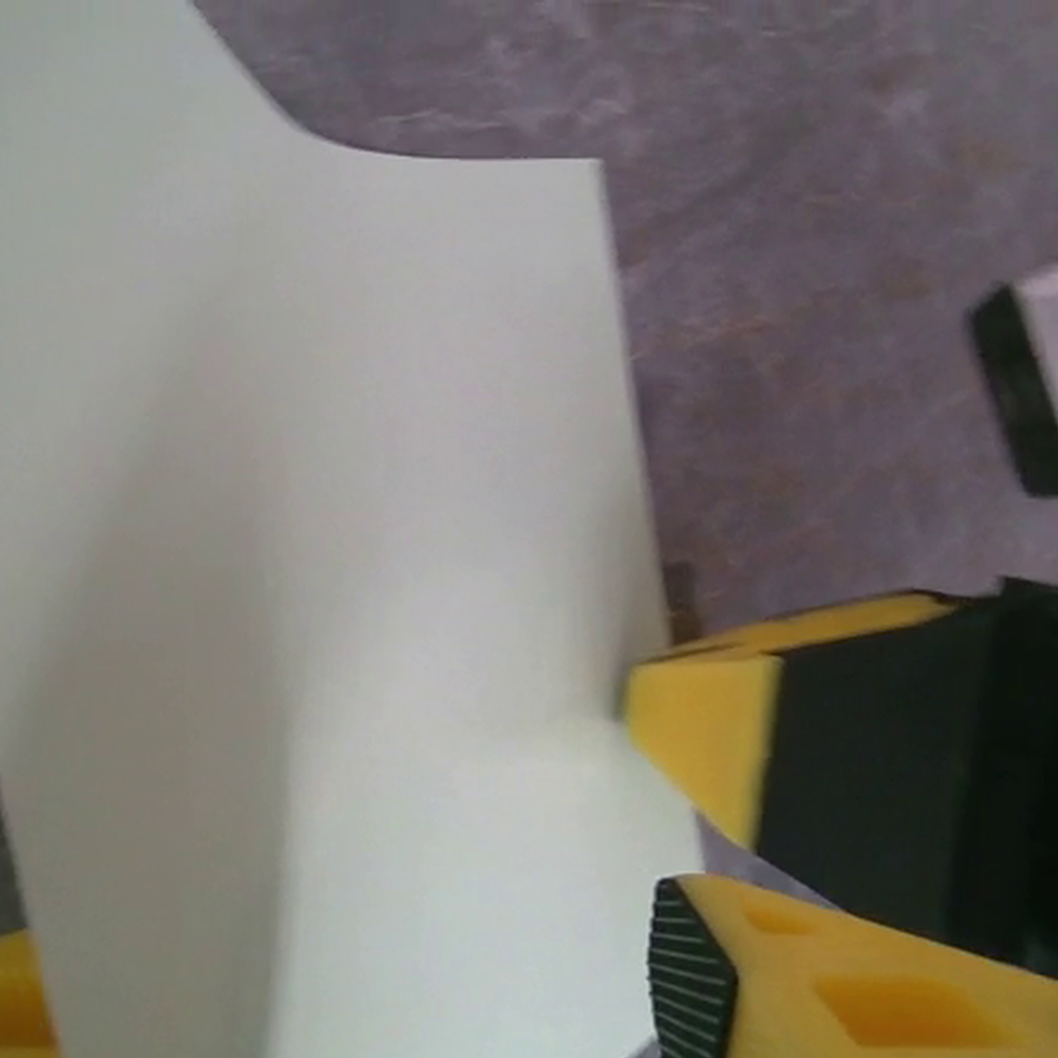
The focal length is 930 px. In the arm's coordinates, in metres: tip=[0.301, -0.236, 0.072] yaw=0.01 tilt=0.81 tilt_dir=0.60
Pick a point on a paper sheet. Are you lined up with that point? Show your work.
Paper sheet: at (278, 408)
Where the gripper would land if lowered straight down: (199, 795)
Error right in the picture ≈ 0.015 m
Error up in the picture ≈ 0.059 m
Picture right, in the arm's axes = (cos(yaw), sin(yaw)) = (cos(0.01), sin(0.01)) = (1.000, 0.010)
Picture up, in the arm's axes = (-sin(yaw), cos(yaw)) = (-0.010, 1.000)
Move = error right × picture right + error up × picture up = 0.015 × (1.000, 0.010) + 0.059 × (-0.010, 1.000) = (0.014, 0.059) m
Target = tip + move = (0.301, -0.236) + (0.014, 0.059) = (0.315, -0.177) m
Distance to move = √(0.014² + 0.059²) = 0.061 m
Lined up (within 0.02 m)? 0.061 ≥ 0.02, so no
